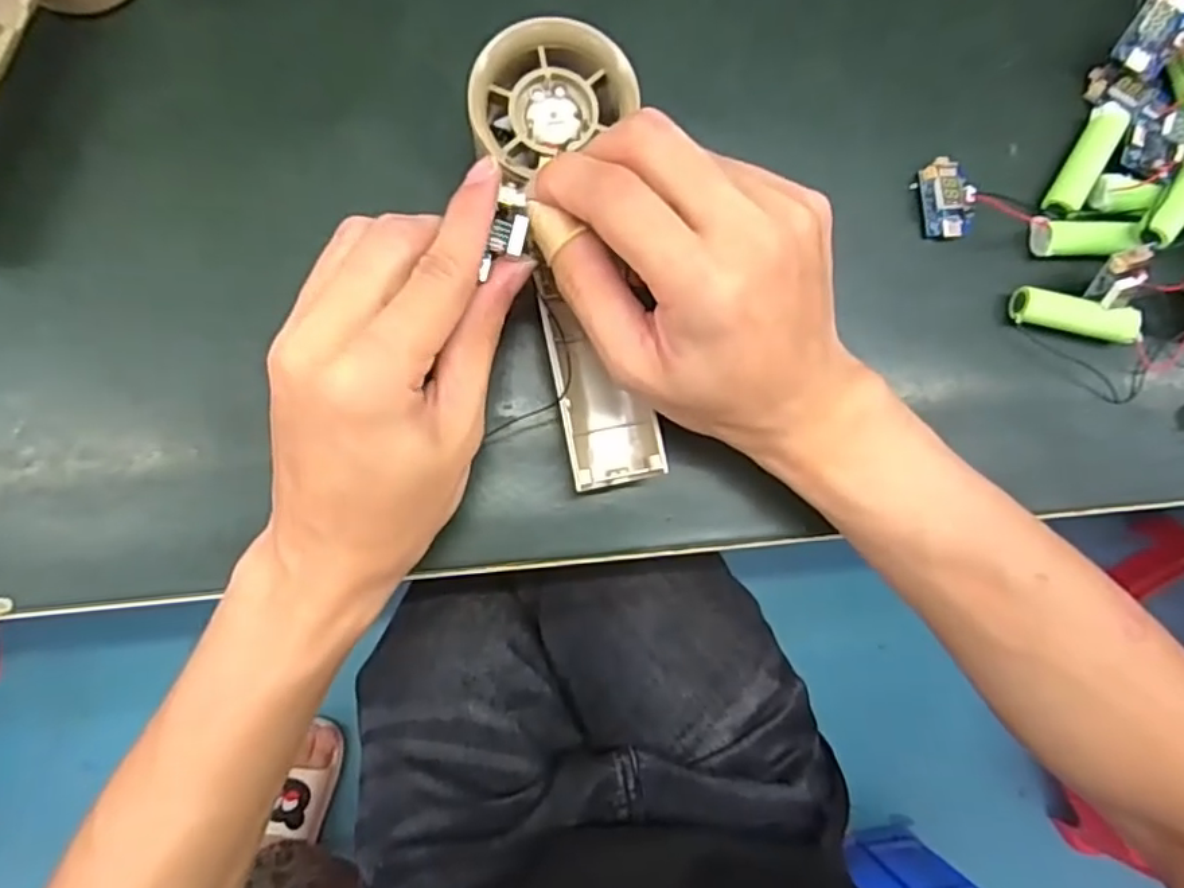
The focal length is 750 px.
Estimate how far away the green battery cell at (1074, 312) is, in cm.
31.6
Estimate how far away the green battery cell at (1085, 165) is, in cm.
31.6
